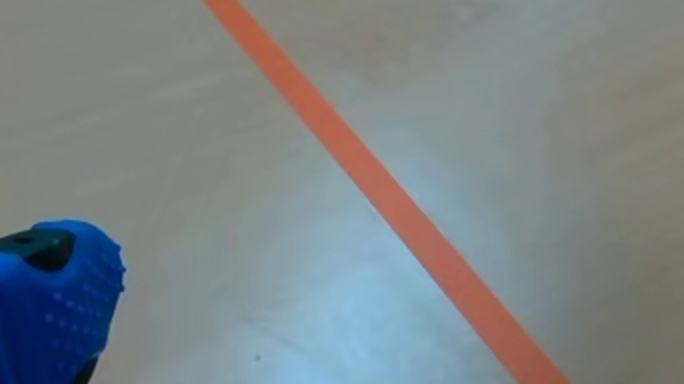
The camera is 11.8 inches above the tabletop.
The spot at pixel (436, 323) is 0.0 inches above the tabletop.
